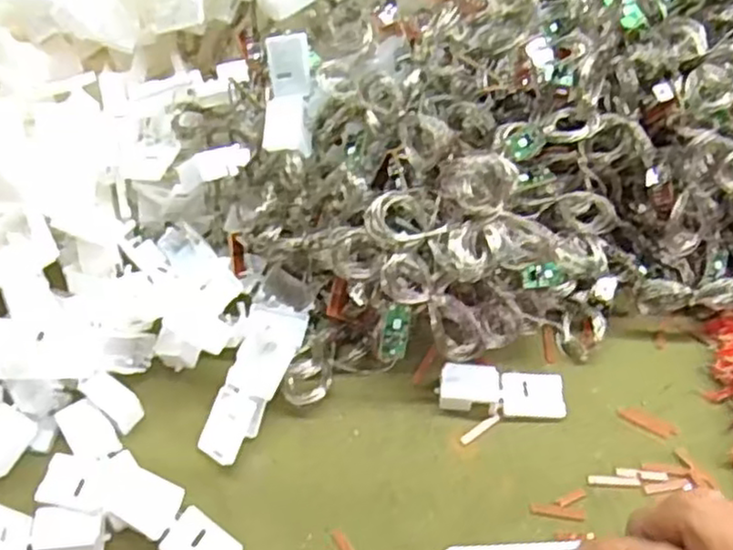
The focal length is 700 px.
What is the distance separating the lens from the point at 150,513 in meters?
0.263

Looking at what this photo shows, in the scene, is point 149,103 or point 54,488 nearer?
point 54,488

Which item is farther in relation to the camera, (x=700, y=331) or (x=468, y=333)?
(x=700, y=331)

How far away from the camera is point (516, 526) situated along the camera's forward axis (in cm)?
28.5

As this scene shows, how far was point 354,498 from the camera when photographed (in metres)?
0.287

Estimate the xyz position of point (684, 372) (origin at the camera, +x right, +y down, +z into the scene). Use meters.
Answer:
(0.146, 0.045, 0.332)

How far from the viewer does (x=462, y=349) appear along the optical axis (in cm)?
29.7

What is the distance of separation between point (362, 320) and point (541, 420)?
8.9 centimetres

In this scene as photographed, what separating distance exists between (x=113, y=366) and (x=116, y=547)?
0.073m

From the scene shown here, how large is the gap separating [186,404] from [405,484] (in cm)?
10.0

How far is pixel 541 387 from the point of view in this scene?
315 mm

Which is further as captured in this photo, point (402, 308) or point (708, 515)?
point (402, 308)

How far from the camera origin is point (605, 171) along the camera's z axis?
0.334 meters

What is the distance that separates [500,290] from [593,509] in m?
0.097

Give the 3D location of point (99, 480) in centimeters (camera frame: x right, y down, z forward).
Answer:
(-10.5, 8.1, 27.1)

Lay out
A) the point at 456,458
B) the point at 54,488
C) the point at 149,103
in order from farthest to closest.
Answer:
the point at 149,103 > the point at 456,458 > the point at 54,488

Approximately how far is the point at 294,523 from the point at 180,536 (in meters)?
0.045

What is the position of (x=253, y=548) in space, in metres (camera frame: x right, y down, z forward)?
(-0.044, 0.106, 0.271)

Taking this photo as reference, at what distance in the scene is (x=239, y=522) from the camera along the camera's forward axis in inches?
10.79

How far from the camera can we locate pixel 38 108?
0.975 ft

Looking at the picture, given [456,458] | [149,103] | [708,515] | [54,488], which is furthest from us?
[149,103]

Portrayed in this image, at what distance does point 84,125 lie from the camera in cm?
31.1

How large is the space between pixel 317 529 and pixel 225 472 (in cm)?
4.4
